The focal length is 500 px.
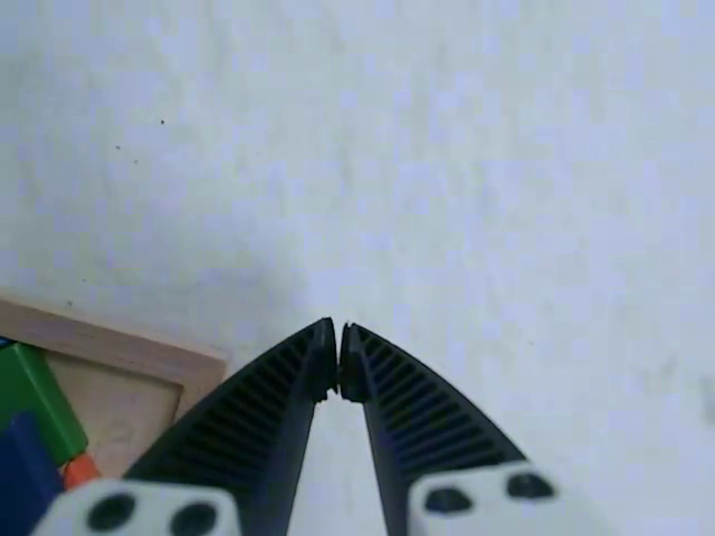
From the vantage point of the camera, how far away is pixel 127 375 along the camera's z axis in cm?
14.8

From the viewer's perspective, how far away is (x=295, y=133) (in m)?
0.152

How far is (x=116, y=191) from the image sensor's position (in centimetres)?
14.7

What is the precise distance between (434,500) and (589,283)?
111 mm

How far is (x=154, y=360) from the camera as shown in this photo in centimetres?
14.3

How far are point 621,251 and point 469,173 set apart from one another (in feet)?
0.184

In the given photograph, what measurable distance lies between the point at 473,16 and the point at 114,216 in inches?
4.87

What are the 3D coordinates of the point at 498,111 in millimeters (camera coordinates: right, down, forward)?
(41, -49, 158)

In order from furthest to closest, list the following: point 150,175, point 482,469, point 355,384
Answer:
1. point 150,175
2. point 355,384
3. point 482,469

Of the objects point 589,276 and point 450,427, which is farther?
point 589,276

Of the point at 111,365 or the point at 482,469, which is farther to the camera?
the point at 111,365

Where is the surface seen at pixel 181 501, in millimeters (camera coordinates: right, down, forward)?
(-27, 34, 73)

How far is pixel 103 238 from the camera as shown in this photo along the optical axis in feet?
0.484

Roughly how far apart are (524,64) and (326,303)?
0.097 meters

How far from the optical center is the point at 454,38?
0.511 feet

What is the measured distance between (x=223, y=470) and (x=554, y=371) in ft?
0.377

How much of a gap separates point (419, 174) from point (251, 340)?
72 millimetres

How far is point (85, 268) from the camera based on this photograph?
0.147m

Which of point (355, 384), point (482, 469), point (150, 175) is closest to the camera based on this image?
point (482, 469)

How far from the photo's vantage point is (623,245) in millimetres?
163

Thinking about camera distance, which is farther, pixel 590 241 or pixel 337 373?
pixel 590 241

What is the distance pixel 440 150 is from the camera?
0.513ft

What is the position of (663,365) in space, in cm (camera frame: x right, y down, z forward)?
(9.6, 3.2, 16.6)
